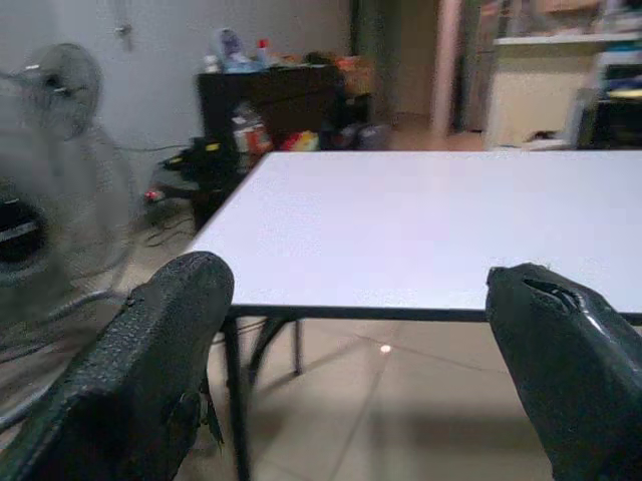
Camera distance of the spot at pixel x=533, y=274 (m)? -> 0.09 metres.
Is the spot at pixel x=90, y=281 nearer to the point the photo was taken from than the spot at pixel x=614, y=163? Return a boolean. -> True
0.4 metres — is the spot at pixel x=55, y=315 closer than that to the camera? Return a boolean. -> False
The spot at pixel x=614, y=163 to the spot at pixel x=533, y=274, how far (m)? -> 0.95 metres.
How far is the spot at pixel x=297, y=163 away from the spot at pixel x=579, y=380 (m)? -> 0.83 metres.
